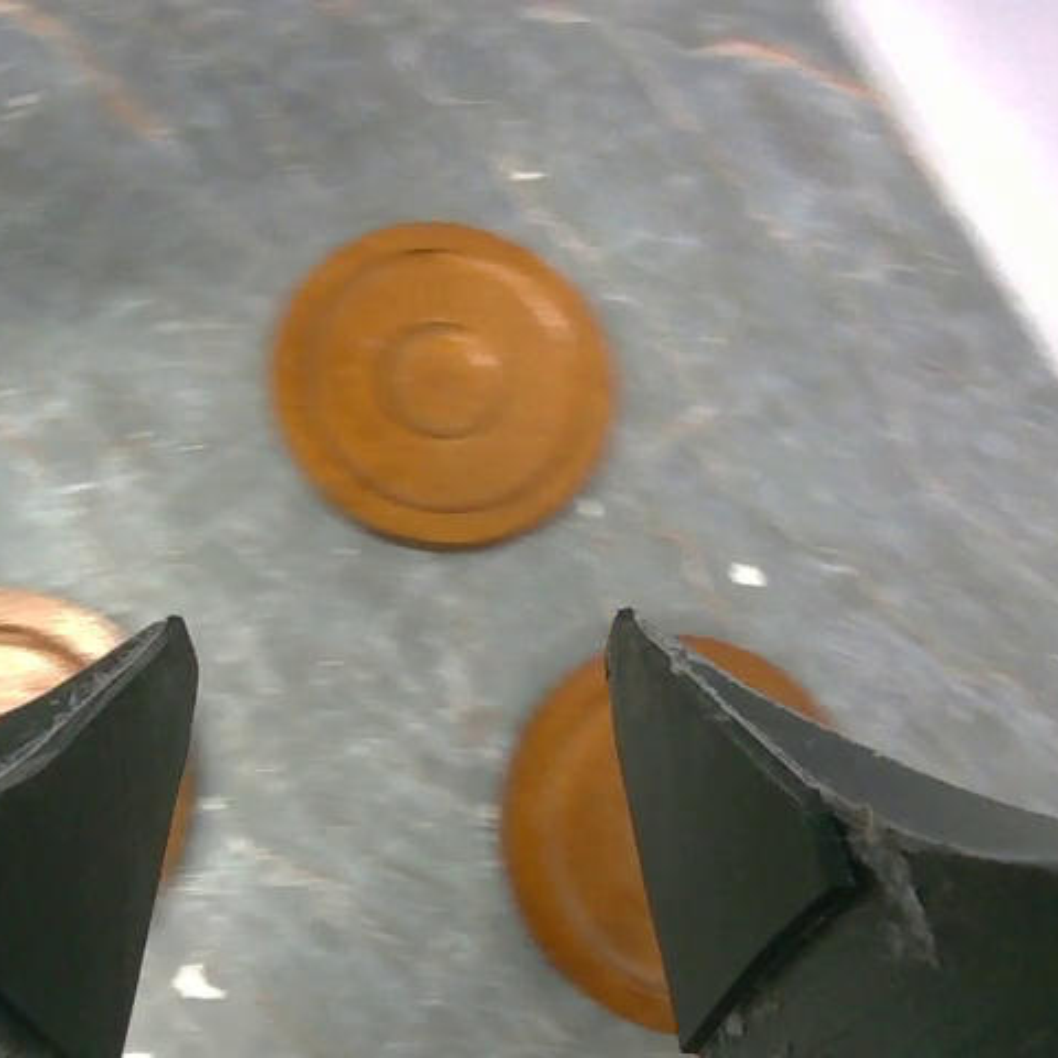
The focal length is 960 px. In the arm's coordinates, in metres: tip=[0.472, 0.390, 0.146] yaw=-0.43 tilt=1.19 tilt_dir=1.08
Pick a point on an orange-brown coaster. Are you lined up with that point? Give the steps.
Orange-brown coaster: at (444, 384)
Spot straight below the gripper: (330, 723)
Gap right in the picture ≈ 0.032 m
Gap up in the picture ≈ 0.105 m
Picture right, in the arm's axes = (cos(yaw), sin(yaw)) = (cos(-0.43), sin(-0.43)) = (0.909, -0.417)
Picture up, in the arm's axes = (-sin(yaw), cos(yaw)) = (0.417, 0.909)
Move = gap right × picture right + gap up × picture up = 0.032 × (0.909, -0.417) + 0.105 × (0.417, 0.909) = (0.073, 0.082) m
Goal = tip + move = (0.472, 0.390) + (0.073, 0.082) = (0.545, 0.472) m
Distance to move = √(0.073² + 0.082²) = 0.110 m
Lined up (within 0.02 m)? 0.110 ≥ 0.02, so no
